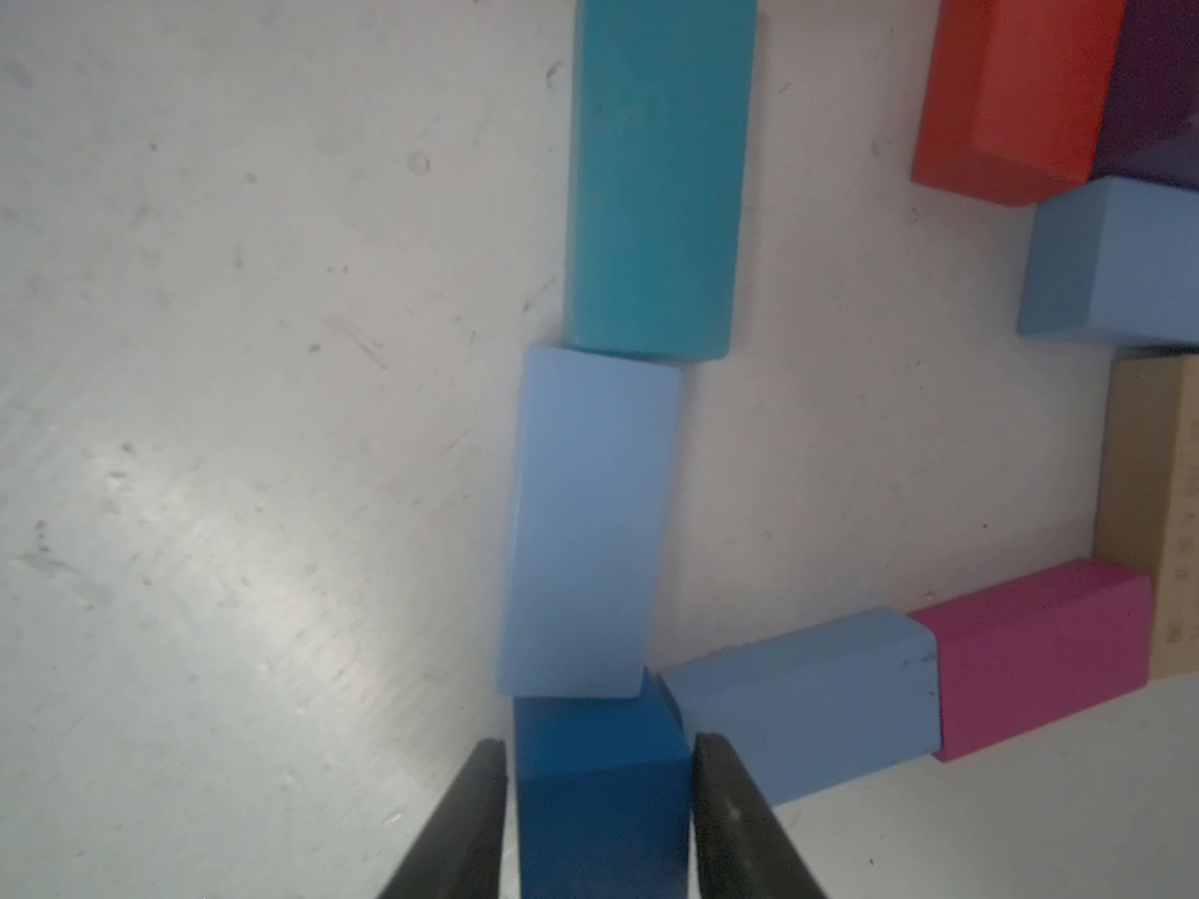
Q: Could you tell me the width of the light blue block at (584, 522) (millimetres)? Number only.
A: 28
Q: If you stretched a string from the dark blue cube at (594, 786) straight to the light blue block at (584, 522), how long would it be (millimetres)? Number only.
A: 38
